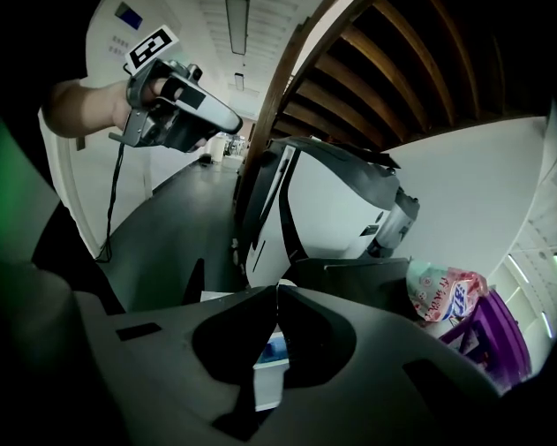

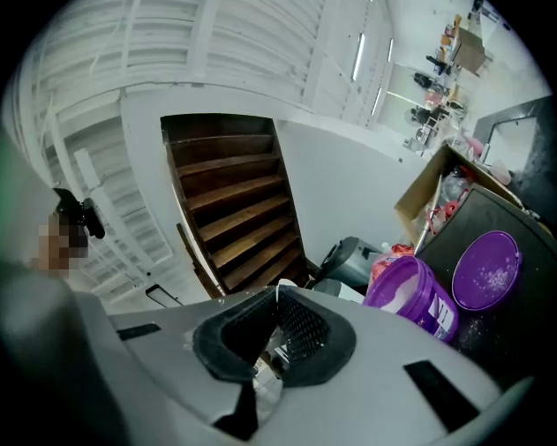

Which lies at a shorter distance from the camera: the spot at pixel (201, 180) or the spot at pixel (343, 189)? spot at pixel (201, 180)
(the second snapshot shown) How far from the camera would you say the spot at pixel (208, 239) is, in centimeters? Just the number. 105.0
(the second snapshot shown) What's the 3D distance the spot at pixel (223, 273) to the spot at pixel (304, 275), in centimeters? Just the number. 137.5
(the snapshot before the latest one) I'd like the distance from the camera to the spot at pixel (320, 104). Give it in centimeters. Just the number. 89.2
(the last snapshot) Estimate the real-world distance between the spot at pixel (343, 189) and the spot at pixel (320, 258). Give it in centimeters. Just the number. 103.5
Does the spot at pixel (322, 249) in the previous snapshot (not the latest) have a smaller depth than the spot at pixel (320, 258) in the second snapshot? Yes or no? Yes
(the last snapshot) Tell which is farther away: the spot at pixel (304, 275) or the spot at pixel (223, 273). spot at pixel (304, 275)
